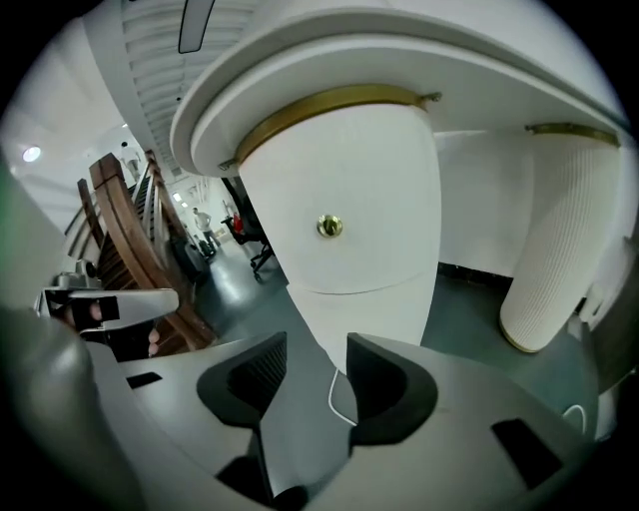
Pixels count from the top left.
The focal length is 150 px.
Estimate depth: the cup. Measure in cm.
no cup visible

